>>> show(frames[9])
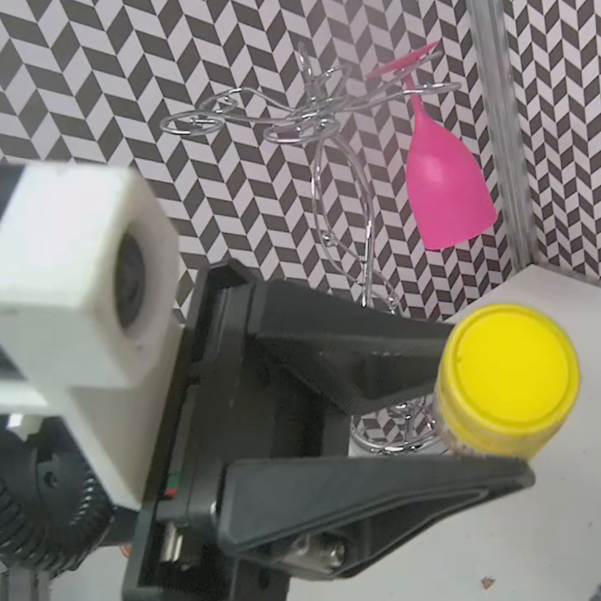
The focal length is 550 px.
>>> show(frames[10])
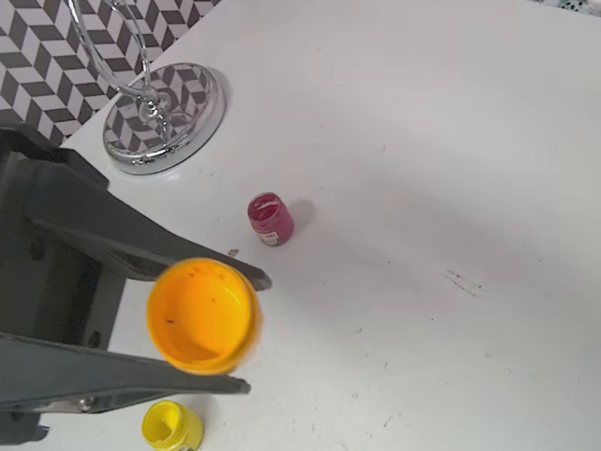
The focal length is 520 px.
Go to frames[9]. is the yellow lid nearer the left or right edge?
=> right
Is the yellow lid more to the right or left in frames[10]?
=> left
